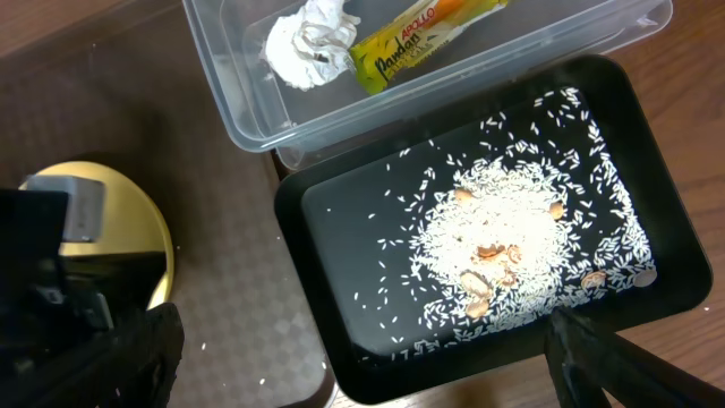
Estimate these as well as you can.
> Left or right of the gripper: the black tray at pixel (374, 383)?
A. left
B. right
B
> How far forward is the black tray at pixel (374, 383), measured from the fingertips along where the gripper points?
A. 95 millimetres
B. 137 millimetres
B
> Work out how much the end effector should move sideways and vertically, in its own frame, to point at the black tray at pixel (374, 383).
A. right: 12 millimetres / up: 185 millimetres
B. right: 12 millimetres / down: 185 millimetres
B
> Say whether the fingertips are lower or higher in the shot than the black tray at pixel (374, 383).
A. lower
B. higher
B
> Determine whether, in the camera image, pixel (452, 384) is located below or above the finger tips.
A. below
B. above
A
